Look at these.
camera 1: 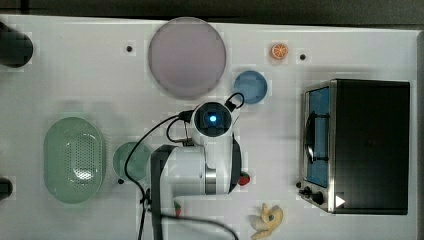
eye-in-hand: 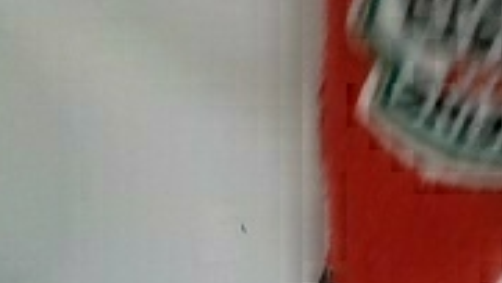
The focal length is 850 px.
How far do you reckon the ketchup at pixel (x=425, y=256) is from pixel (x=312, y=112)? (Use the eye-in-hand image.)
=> 6.8 cm
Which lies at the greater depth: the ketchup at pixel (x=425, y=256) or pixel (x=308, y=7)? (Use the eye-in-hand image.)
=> Pixel (x=308, y=7)
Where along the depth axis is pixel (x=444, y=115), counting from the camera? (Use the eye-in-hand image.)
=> 19.3 cm
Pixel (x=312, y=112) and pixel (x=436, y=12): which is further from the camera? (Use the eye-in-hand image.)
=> Pixel (x=312, y=112)
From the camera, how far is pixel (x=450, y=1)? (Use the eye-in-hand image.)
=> 18.6 cm
